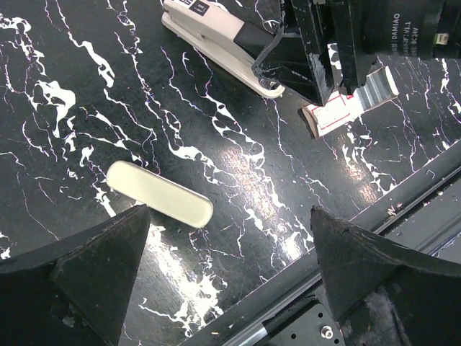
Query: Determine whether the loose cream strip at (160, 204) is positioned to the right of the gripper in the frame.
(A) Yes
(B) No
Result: (B) No
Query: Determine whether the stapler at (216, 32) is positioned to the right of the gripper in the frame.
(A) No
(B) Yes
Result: (A) No
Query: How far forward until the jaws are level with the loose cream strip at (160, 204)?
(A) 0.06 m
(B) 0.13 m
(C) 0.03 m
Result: (A) 0.06 m
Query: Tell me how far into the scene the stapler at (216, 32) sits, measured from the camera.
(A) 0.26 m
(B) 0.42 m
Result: (A) 0.26 m
